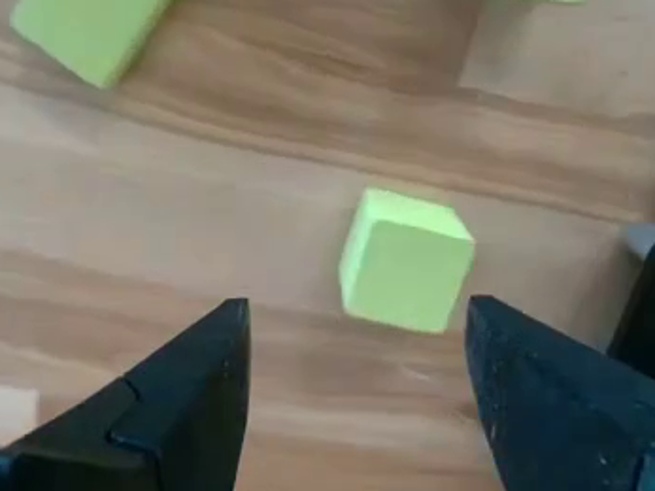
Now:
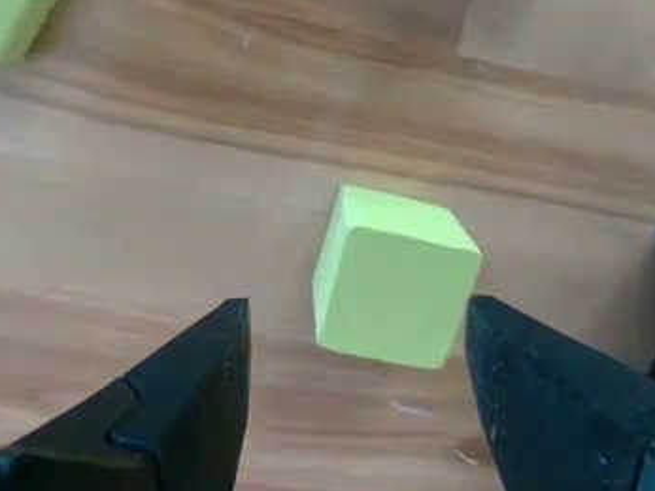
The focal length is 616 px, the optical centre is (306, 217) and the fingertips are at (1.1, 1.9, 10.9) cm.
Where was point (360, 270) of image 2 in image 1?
[380, 255]
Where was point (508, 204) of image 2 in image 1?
[500, 205]
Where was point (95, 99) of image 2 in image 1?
[174, 117]
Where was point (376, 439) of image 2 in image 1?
[389, 398]
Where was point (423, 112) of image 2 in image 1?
[433, 130]
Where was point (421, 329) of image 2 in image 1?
[428, 300]
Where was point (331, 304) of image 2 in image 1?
[356, 282]
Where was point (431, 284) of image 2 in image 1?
[435, 266]
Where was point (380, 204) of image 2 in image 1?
[396, 203]
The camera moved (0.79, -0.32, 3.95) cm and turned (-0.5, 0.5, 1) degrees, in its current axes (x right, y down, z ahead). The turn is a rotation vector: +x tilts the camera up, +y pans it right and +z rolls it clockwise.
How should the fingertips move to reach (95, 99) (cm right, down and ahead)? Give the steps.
Same point in image 1: (174, 117)
Lens distortion: small
With the camera's turn undone = (174, 117) rotated by (0.5, -0.5, -1) degrees = (166, 114)
Parallax in x = 166 - 95 = 71 px
Pixels from centre = 166 - 306 = -140 px
Depth = (focal length * move right - pixels from centre * move ahead) / parallax = (616 * 0.79 - (-140) * 3.95) / 71 = (486.64 - (-553)) / 71 = 1039.64 / 71 = 14.6 cm
Right of the camera = (x - centre x) * depth / focal length = (95 - 306) * 14.6 / 616 = -5.0 cm
Down from the camera = (y - centre y) * depth / focal length = (99 - 217) * 14.6 / 616 = -2.8 cm
Offset = (right, down, depth) - fingertips = (-5.0, -2.8, 14.6) - (1.1, 1.9, 10.9) = (-6.1, -4.7, 3.7) cm
Between the fingers? no
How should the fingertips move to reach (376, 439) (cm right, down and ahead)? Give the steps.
Same point in image 1: (389, 398)
Lens distortion: small
With the camera's turn undone = (389, 398) rotated by (0.5, -0.5, -1) degrees = (386, 391)
Parallax in y = 391 - 439 = -48 px
Pixels from centre = 391 - 217 = 174 px
Depth = (focal length * move down - pixels from centre * move ahead) / parallax = (616 * (-0.32) - 174 * 3.95) / (-48) = (-197.12 - 687.3) / (-48) = -884.42 / (-48) = 18.4 cm
Right of the camera = (x - centre x) * depth / focal length = (376 - 306) * 18.4 / 616 = 2.1 cm
Down from the camera = (y - centre y) * depth / focal length = (439 - 217) * 18.4 / 616 = 6.6 cm
Offset = (right, down, depth) - fingertips = (2.1, 6.6, 18.4) - (1.1, 1.9, 10.9) = (1.0, 4.7, 7.5) cm
Between the fingers? no
